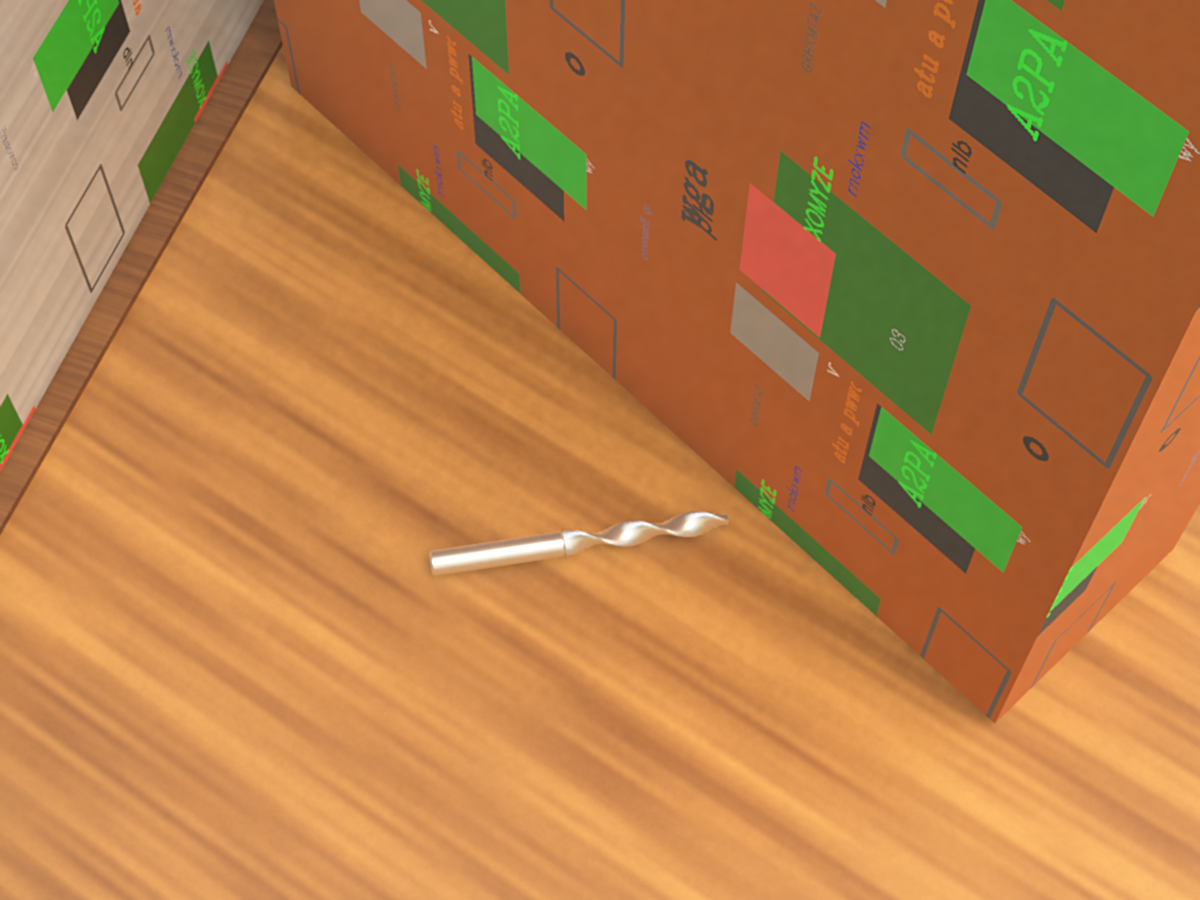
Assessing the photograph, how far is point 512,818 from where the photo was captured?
14.43 inches

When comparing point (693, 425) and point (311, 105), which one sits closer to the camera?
point (693, 425)

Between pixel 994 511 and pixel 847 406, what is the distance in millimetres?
32

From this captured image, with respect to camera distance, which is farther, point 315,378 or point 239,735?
point 315,378

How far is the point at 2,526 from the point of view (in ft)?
1.290

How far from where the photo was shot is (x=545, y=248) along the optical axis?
0.395 metres

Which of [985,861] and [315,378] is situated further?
[315,378]

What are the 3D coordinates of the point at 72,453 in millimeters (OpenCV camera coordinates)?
(-106, 1, 403)

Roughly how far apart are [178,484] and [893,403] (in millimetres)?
151

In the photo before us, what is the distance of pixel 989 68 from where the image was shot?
9.94 inches

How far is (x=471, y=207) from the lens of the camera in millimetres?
411

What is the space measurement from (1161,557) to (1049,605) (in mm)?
68

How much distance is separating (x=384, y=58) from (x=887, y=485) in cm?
13.4

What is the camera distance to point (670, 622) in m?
0.386

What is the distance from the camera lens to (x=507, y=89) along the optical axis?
363 mm

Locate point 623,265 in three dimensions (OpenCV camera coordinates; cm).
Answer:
(0.4, -3.4, 37.3)

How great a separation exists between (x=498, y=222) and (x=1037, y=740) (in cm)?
14.6

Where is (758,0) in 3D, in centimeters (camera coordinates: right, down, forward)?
(2.2, -6.3, 28.2)

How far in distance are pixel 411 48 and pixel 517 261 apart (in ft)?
0.165

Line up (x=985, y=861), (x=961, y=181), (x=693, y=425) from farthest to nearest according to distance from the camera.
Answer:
(x=693, y=425), (x=985, y=861), (x=961, y=181)

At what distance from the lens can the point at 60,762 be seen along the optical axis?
371 millimetres

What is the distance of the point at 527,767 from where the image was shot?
0.371m

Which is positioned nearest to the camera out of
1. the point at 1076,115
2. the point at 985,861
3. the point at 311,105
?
the point at 1076,115
